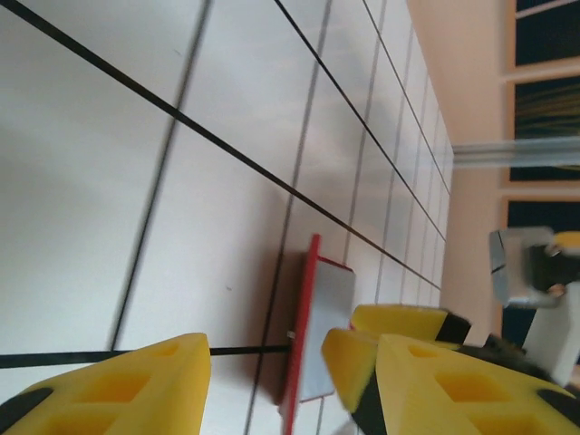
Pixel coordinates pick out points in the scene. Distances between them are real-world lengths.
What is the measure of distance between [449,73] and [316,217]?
0.464 m

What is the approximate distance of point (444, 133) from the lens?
0.678 metres

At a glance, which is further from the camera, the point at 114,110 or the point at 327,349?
the point at 327,349

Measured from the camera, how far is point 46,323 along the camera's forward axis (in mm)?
114

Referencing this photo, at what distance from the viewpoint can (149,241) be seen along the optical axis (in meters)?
0.146

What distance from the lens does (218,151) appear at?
176 mm

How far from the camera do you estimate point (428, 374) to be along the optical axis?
6.8 centimetres

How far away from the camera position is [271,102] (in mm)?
210

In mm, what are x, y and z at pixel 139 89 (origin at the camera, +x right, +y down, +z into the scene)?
(-58, -51, 138)

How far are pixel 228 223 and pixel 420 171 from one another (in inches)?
16.33

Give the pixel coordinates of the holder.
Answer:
(313,335)

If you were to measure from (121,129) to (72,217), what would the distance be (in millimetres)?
37

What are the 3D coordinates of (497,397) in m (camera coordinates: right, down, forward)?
(0.038, 0.032, 0.064)

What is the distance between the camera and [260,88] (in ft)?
0.660

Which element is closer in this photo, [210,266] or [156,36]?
[156,36]

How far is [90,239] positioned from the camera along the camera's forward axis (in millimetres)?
125

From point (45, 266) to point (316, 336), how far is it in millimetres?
187
